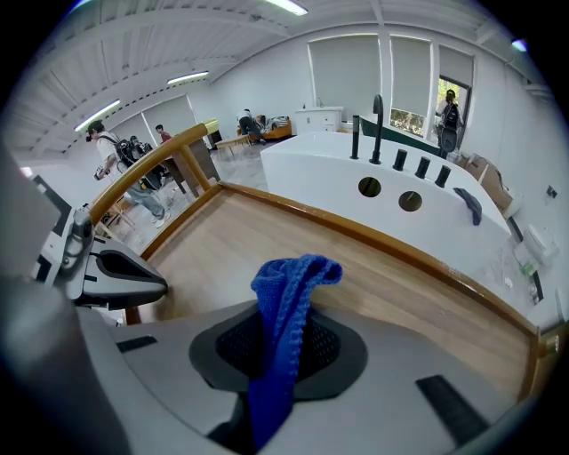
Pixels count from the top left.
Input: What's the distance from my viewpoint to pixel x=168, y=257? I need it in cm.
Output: That's 18.4 cm.
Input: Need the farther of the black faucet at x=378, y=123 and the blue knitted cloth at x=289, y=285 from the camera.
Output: It would be the black faucet.
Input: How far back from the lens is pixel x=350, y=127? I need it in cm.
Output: It's 244.1 cm away.
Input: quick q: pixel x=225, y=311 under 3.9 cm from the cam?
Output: No.
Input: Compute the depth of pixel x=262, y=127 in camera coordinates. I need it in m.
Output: 3.127 m from the camera.
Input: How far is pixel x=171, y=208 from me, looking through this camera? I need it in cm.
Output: 178.8 cm from the camera.
